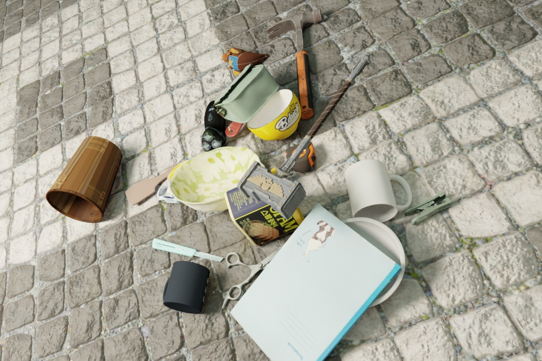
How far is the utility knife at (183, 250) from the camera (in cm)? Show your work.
Opposite edges: (151, 242), (220, 261)
True size across the view ≈ 14.3 cm
Size in pixels = √((220 - 151)² + (261 - 242)²) = 72 px
Focal length ≈ 460 px
Distance = focal length · true size / size in pixels = 460 · 14.3 / 72 = 91.4 cm
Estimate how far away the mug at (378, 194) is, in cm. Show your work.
Opposite edges: (347, 190), (411, 190)
True size across the view ≈ 11.3 cm
Size in pixels = 411 - 347 = 64 px
Distance = focal length · true size / size in pixels = 460 · 11.3 / 64 = 81.2 cm
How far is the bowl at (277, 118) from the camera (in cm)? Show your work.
Opposite edges: (295, 95), (257, 136)
True size across the view ≈ 11.9 cm
Size in pixels = √((295 - 257)² + (136 - 95)²) = 56 px
Distance = focal length · true size / size in pixels = 460 · 11.9 / 56 = 97.8 cm
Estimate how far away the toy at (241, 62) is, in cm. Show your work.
Opposite edges: (232, 72), (267, 54)
True size across the view ≈ 9.8 cm
Size in pixels = √((267 - 232)² + (72 - 54)²) = 39 px
Distance = focal length · true size / size in pixels = 460 · 9.8 / 39 = 115.6 cm
